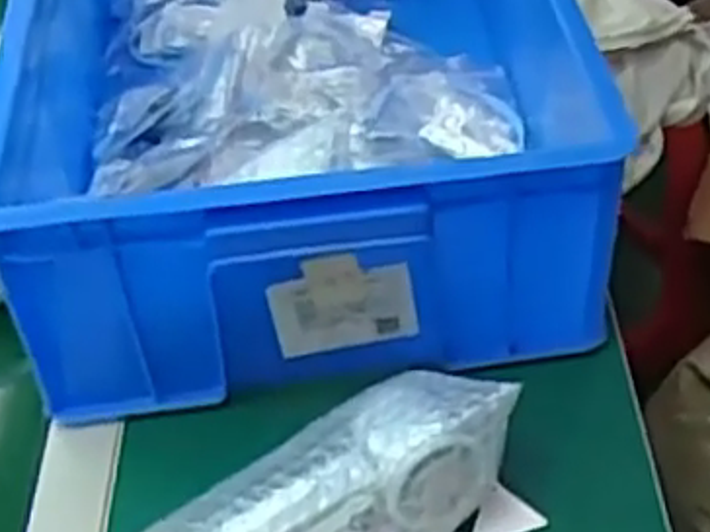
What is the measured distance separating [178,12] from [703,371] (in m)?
0.591

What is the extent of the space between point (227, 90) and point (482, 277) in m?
0.265

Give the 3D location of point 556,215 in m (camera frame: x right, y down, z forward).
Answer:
(0.110, -0.027, 0.637)

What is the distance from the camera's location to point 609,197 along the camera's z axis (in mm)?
630

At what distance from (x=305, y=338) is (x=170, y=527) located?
0.140 m

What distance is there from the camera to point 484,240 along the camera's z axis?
64.7cm

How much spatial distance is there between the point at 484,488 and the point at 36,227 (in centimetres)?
26.3

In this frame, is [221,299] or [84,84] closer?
[221,299]

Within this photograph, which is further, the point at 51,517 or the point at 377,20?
the point at 377,20

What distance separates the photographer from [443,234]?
640 millimetres

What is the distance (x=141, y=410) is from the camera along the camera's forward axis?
0.710 metres

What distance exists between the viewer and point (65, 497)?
0.711 meters

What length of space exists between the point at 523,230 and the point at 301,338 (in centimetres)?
14.6

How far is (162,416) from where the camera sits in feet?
2.346

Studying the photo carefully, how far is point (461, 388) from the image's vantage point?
614mm

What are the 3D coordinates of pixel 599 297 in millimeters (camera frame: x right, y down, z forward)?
(144, 18, 691)

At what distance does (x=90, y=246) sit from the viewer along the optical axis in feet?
2.030

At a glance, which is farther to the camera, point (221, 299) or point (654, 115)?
point (654, 115)

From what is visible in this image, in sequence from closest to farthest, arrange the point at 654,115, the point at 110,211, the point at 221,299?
1. the point at 110,211
2. the point at 221,299
3. the point at 654,115

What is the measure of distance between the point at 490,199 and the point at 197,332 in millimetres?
179

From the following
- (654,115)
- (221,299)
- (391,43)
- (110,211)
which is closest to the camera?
(110,211)

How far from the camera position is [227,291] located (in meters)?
0.660

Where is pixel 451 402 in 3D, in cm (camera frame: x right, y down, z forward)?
(4.9, 6.8, 60.6)
